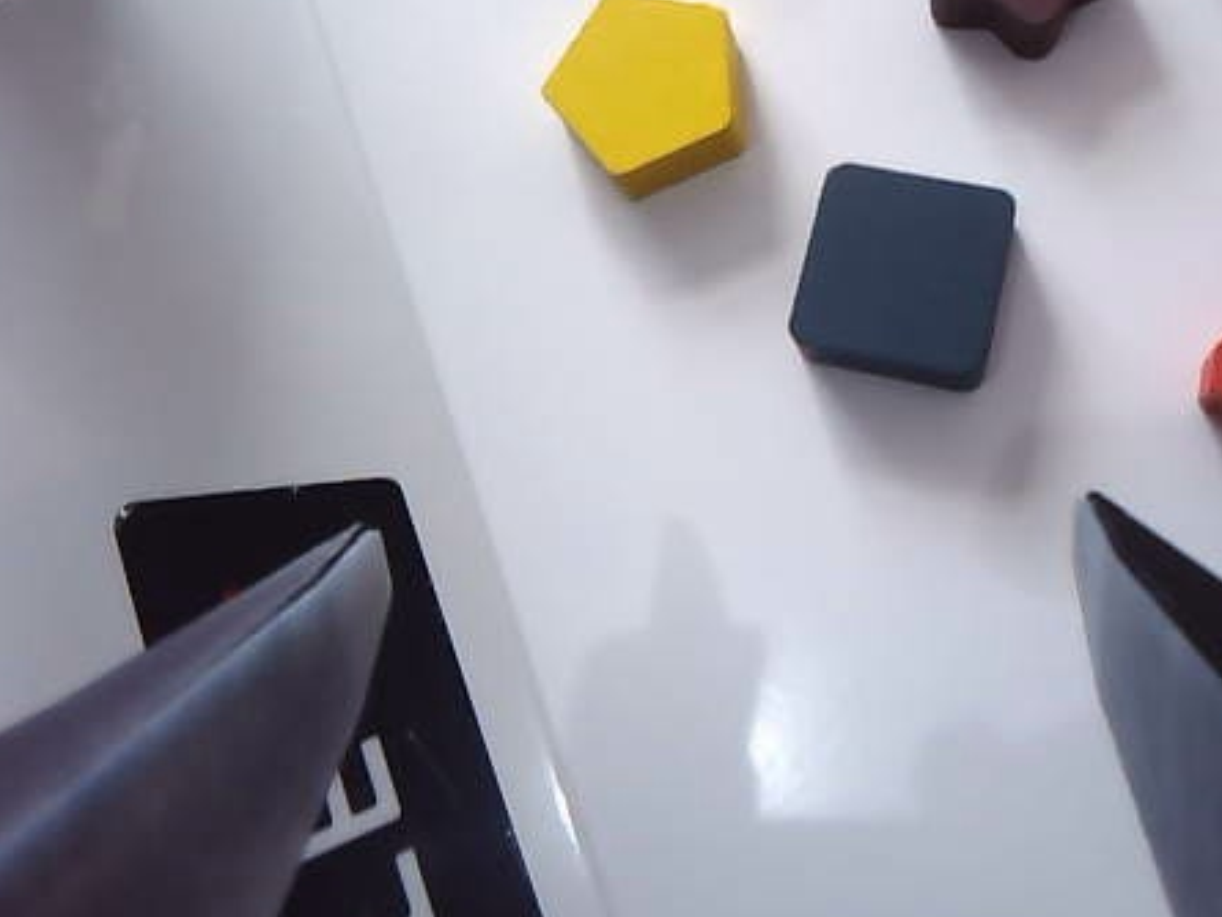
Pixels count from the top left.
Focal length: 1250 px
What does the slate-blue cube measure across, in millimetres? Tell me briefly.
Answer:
About 32 millimeters across.
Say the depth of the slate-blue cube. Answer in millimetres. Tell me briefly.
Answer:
It's about 207 millimeters away.
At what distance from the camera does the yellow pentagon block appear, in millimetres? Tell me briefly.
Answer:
221 millimeters or so.
